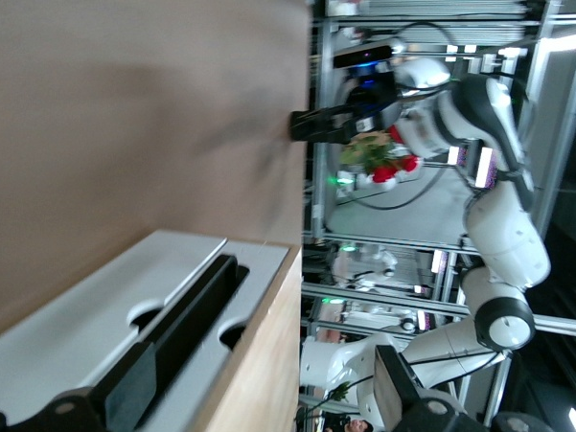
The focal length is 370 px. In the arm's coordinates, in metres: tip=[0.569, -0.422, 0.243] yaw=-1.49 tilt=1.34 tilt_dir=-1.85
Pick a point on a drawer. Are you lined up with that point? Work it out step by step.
Drawer: pixel (263, 263)
Spot straight below the gripper: left of the image
Offset right in the image ≈ 0.209 m
Offset up in the image ≈ -0.097 m
Image right, in the arm's axes = (cos(yaw), sin(yaw)) = (cos(-1.49), sin(-1.49)) = (0.081, -0.997)
Image up, in the arm's axes = (-sin(yaw), cos(yaw)) = (0.997, 0.081)
Move = offset right × image right + offset up × image up = 0.209 × (0.081, -0.997) + (-0.097) × (0.997, 0.081) = (-0.080, -0.216) m
New position = tip + move = (0.569, -0.422) + (-0.080, -0.216) = (0.489, -0.638) m
Distance to move = √((-0.080)² + (-0.216)²) = 0.230 m
Lined up (within 0.02 m)? 0.230 ≥ 0.02, so no
